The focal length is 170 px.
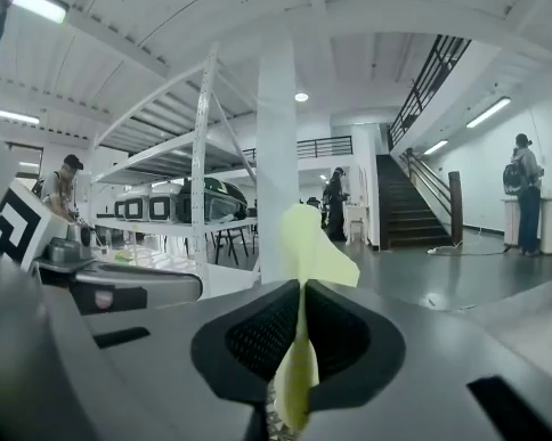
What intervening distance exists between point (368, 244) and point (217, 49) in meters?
3.513

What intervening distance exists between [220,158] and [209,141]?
0.367 metres

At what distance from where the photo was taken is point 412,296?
1371 mm

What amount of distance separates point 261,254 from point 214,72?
1.093 meters

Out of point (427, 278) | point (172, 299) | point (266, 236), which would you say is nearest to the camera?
point (172, 299)

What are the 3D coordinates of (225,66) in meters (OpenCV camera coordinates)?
(-0.324, -0.841, 0.738)

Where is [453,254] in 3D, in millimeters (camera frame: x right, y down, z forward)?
(2659, 638, 1801)

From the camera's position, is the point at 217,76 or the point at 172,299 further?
the point at 217,76

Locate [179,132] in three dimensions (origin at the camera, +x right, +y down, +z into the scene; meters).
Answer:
(-0.979, -0.825, 1.487)

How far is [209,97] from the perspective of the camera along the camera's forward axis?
681 millimetres

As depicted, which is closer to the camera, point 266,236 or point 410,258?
point 266,236

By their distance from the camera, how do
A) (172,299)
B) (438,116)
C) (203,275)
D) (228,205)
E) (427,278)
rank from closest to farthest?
(172,299)
(203,275)
(228,205)
(427,278)
(438,116)

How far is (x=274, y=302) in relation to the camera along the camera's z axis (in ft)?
0.286

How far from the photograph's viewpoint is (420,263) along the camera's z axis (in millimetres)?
1903

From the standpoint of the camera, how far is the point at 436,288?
1324 mm

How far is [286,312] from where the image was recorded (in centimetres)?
9.9

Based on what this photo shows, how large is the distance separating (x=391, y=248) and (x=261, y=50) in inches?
131.68

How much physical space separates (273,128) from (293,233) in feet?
3.627

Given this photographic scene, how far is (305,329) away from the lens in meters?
0.109

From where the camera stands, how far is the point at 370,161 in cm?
264.5

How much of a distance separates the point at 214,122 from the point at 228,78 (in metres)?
0.583

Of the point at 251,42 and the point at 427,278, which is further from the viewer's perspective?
the point at 427,278

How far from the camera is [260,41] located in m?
1.078
